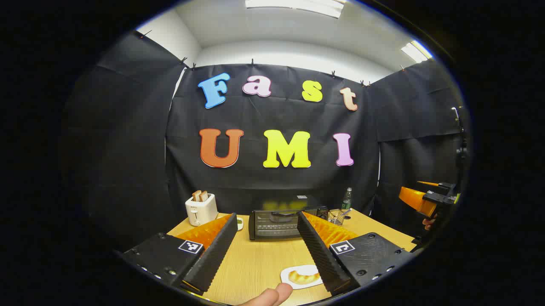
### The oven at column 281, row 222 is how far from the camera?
48.8 centimeters.

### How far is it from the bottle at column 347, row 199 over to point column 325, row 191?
21.9 centimeters.

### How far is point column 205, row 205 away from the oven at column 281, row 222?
35.5 centimeters.

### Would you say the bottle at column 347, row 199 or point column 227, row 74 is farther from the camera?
Point column 227, row 74.

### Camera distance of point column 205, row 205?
54.7 centimeters.

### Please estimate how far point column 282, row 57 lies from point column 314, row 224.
143.1 centimeters.

